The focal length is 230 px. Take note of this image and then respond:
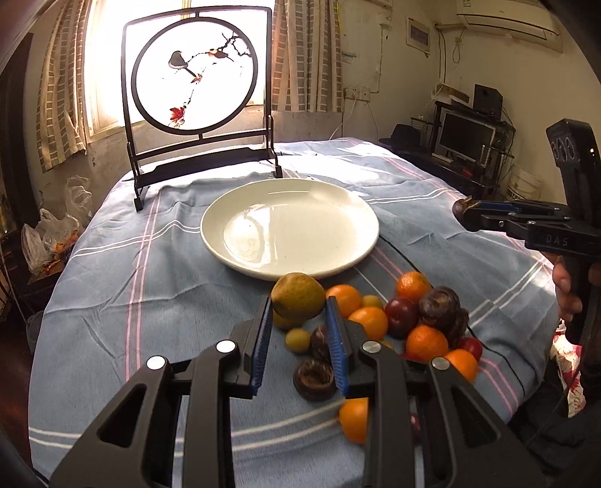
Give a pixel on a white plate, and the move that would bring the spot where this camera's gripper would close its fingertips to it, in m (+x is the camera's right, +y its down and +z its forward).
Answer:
(263, 259), offset (-0.044, -0.019, 0.161)

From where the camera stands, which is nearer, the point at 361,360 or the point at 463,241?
the point at 361,360

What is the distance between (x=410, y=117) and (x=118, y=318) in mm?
1854

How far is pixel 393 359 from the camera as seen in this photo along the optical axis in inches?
2.54

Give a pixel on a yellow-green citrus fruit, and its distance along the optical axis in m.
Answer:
(298, 296), 0.113 m

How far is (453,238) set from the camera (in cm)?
34.4

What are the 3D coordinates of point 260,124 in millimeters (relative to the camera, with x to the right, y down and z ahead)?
(-207, -670, 1130)

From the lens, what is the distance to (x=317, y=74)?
0.92m

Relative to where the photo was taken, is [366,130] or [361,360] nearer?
[361,360]

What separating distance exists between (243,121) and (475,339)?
1.29 metres

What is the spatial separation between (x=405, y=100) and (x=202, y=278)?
172.8 cm

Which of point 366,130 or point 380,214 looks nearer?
point 380,214

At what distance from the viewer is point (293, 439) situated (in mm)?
132

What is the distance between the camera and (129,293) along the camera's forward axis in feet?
0.77

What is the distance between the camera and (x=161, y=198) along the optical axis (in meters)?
0.44

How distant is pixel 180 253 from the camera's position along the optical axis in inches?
11.08

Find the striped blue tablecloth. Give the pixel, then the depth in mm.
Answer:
[112, 300], 221 mm

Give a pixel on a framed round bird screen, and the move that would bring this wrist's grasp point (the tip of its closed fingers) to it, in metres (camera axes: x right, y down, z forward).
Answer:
[195,79], offset (-0.228, -0.408, 0.246)

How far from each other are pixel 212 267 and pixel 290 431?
212 millimetres

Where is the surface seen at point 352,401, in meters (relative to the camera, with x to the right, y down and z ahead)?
(0.040, 0.114, 0.138)

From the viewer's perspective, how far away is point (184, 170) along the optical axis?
485 mm
